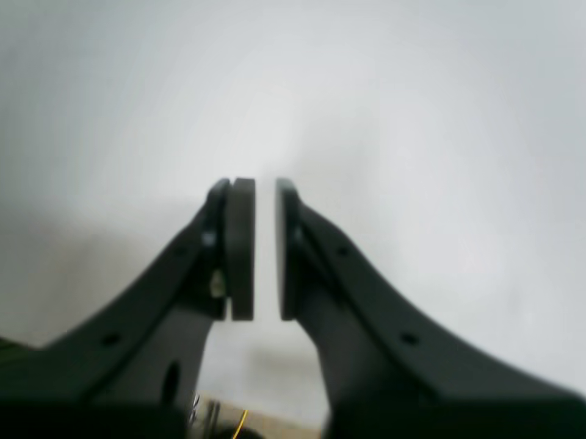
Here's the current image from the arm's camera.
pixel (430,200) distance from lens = 17.4 cm
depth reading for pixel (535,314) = 16.6 cm
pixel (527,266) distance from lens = 17.0 cm
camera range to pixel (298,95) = 18.3 cm
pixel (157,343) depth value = 6.0 cm
